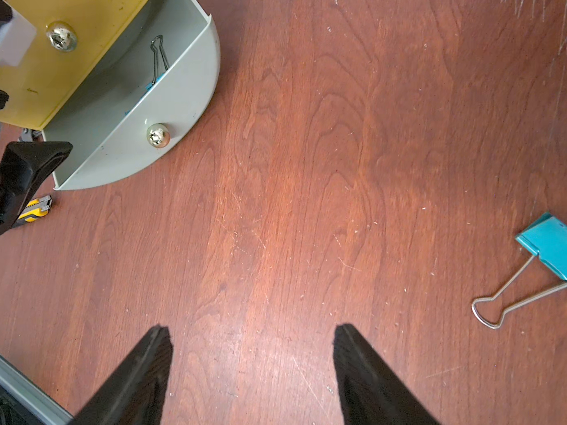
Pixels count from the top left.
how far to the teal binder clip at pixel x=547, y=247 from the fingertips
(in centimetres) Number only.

21.8

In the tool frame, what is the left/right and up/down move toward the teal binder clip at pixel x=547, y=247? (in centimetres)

right 19.7 and down 3.0

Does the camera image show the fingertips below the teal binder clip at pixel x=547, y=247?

yes

